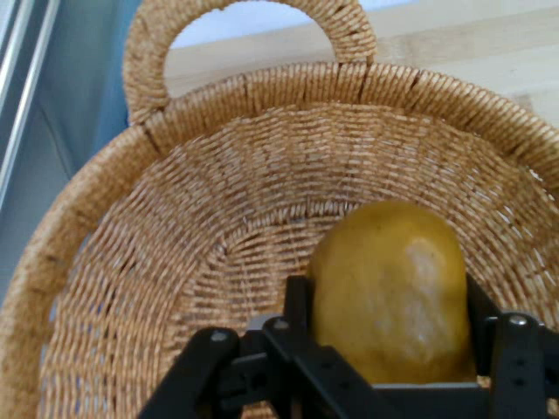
estimated depth of the spot at pixel (113, 229) (centimeters) ... 25
point-to-point distance the lemon @ (389, 293)–the spot at pixel (113, 229) (centimeters) ... 15
depth reading for the lemon @ (389, 293) (centimeters) ... 15
